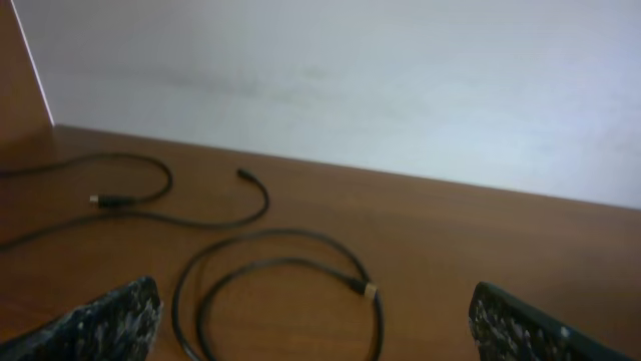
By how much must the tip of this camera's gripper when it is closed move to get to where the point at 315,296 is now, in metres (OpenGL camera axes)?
(-0.005, -0.093, -0.263)

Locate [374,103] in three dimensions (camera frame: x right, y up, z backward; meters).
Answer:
(0.096, 0.142, -0.596)

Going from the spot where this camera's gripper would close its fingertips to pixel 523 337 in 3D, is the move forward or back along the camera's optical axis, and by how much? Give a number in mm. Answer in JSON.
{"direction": "back", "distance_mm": 22}

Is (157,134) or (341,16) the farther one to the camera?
(157,134)

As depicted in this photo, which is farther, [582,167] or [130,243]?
[582,167]

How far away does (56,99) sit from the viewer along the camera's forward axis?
0.630 metres

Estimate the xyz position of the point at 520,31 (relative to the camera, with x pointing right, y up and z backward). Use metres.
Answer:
(0.323, 0.244, -0.524)

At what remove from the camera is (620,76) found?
54.7cm

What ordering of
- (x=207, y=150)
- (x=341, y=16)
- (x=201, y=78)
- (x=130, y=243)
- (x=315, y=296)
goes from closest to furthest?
(x=315, y=296) < (x=130, y=243) < (x=341, y=16) < (x=201, y=78) < (x=207, y=150)

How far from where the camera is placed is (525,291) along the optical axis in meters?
0.407

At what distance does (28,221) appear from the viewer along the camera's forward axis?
403 millimetres

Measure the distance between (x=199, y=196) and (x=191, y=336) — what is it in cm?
24.5

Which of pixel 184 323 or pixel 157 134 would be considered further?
pixel 157 134

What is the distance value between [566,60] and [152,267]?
694mm

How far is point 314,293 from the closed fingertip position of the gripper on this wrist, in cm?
28.2

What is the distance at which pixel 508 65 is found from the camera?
0.549m

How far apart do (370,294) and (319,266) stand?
6.8cm

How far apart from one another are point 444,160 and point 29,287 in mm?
638

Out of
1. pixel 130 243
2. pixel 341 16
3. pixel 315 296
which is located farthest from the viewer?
pixel 341 16

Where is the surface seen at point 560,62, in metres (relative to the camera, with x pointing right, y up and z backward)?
(0.402, 0.200, -0.542)

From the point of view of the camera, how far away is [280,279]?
1.226 feet

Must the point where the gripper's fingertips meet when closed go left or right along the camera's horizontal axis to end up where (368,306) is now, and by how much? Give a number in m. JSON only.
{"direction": "right", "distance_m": 0.052}

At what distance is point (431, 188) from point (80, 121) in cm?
71.0

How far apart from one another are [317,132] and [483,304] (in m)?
0.557

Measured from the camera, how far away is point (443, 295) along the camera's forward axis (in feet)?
1.259

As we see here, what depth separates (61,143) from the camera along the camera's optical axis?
0.588 m

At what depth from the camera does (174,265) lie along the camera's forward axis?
372 mm
